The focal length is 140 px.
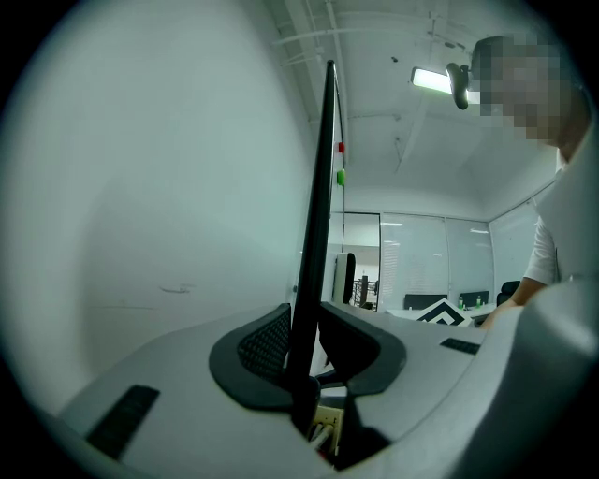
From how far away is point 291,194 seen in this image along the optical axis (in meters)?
1.27

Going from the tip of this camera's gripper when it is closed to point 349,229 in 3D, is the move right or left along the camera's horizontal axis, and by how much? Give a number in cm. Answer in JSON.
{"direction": "right", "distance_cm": 81.1}

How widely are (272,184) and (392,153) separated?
7.728 ft

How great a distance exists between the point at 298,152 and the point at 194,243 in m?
1.38

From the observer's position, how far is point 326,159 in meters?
0.10

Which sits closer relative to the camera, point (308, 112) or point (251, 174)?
point (251, 174)

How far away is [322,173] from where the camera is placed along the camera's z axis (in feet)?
0.34

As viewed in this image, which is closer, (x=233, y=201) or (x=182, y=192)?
(x=182, y=192)

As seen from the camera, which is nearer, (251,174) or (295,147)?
(251,174)

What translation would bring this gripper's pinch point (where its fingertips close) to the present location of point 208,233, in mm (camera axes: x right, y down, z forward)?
(-374, -70, 400)

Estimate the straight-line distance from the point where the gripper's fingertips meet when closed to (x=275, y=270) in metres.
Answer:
0.97

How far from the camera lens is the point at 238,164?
2.092 ft

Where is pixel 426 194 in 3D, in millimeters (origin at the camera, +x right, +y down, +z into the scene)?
(2158, -739, 1864)

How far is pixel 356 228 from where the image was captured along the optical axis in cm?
219.7

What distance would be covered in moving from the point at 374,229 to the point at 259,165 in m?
1.97

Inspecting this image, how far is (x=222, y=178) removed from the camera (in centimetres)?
55.5

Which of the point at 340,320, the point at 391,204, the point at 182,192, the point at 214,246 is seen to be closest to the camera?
the point at 340,320

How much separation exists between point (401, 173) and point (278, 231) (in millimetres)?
2485

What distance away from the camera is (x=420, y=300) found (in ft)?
4.96

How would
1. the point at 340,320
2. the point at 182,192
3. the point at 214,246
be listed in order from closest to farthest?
the point at 340,320 → the point at 182,192 → the point at 214,246

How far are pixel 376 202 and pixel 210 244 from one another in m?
2.33

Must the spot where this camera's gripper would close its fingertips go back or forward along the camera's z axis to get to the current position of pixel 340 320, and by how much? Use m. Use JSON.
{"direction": "back", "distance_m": 0.033}

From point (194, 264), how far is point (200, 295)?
0.422 feet

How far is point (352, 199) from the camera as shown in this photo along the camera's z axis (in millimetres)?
2225

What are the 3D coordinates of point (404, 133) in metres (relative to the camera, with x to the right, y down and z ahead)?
(1.622, -1.608, 1.569)

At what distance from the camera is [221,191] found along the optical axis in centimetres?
55.9

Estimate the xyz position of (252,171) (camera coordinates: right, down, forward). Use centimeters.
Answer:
(-27.1, -37.9, 74.6)
